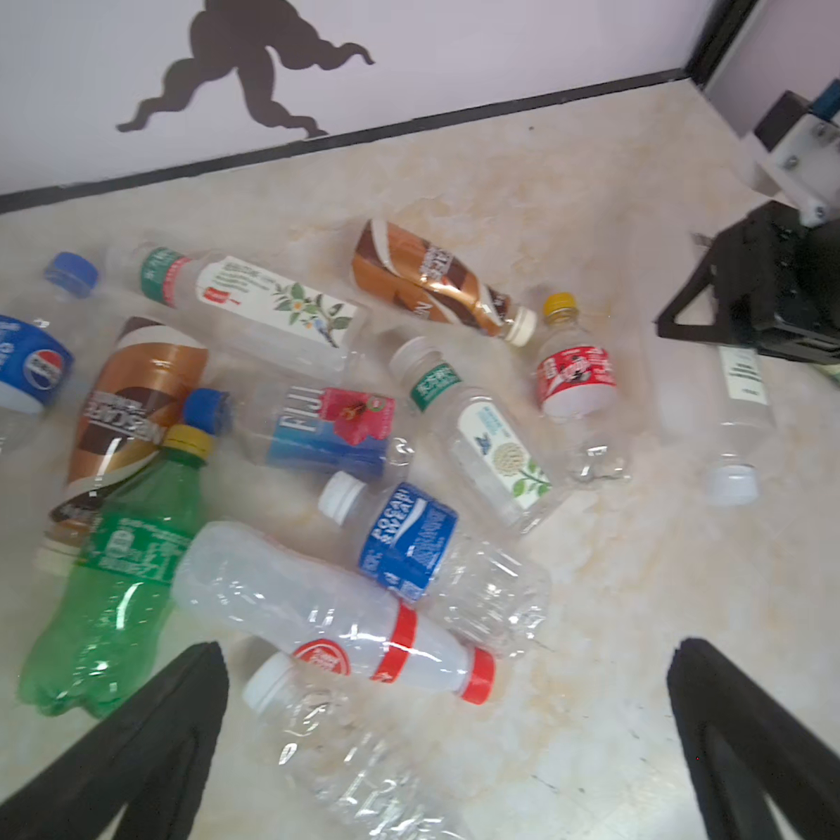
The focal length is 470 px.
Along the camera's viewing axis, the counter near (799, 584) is 38 cm out.
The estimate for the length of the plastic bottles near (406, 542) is 16 cm.
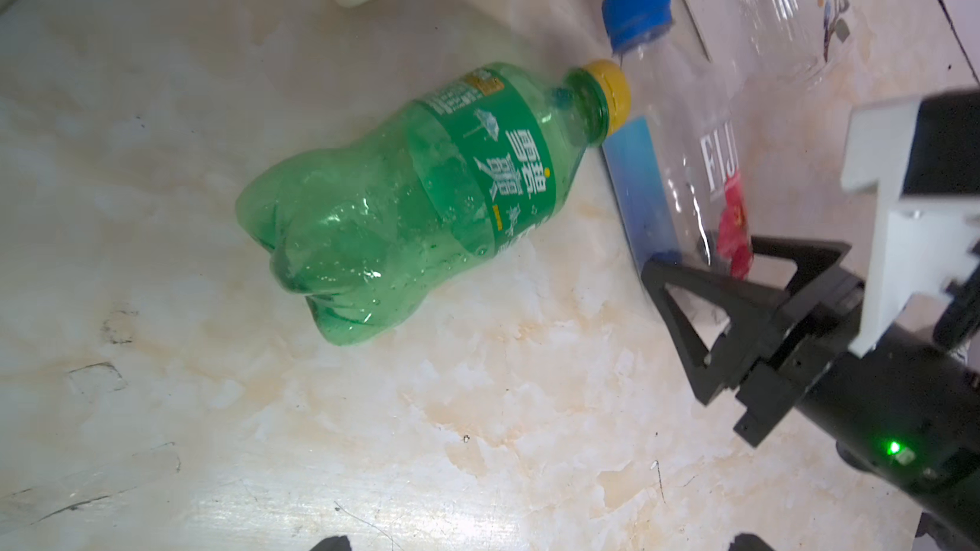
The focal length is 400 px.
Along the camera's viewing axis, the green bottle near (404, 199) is 13 cm out.
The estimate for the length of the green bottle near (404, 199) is 16 cm.
